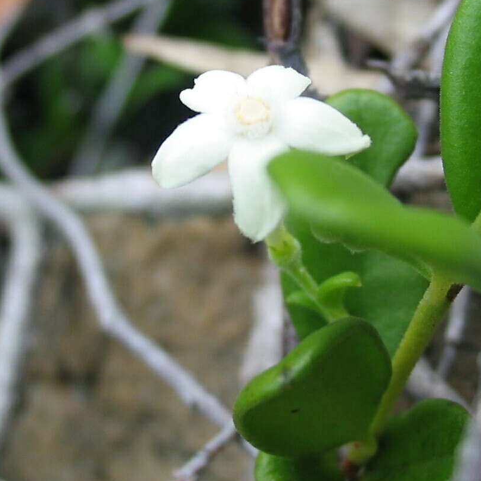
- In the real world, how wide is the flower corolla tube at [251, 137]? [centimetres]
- 1.4 centimetres wide.
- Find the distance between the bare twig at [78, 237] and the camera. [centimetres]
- Somewhere near 14.4 centimetres.
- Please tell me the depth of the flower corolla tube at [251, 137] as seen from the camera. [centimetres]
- 8.4 centimetres from the camera.
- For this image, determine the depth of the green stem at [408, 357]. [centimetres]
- Its depth is about 8.9 centimetres.
